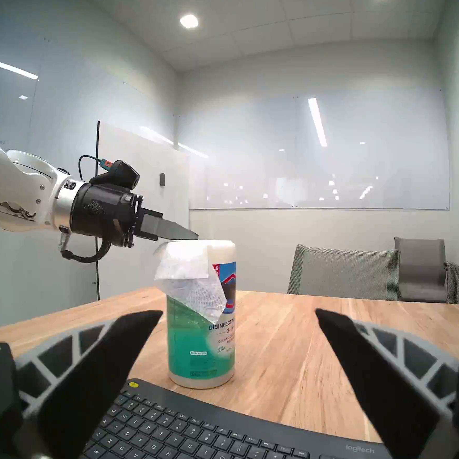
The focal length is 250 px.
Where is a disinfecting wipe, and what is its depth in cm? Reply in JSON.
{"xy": [195, 273], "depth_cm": 32.1}
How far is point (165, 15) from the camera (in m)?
2.10
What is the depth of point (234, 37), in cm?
246.2
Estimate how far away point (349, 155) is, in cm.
242.7
